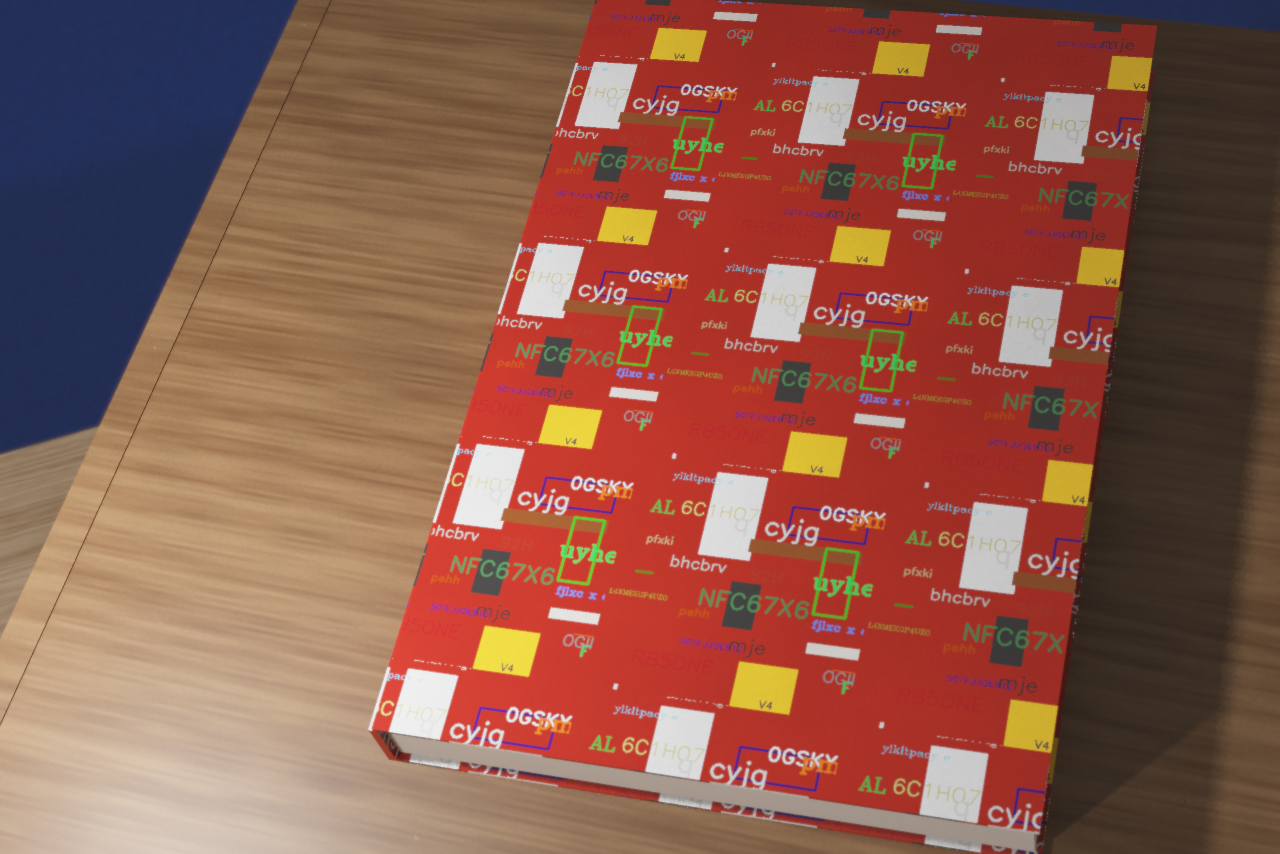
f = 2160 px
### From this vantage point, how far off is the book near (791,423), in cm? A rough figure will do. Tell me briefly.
Approximately 51cm.

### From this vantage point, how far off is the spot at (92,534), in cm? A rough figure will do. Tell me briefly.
Approximately 55cm.

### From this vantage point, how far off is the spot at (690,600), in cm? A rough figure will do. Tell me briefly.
Approximately 49cm.

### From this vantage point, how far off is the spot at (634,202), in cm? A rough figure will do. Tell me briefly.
Approximately 55cm.

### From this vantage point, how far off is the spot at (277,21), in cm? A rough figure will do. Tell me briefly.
Approximately 247cm.

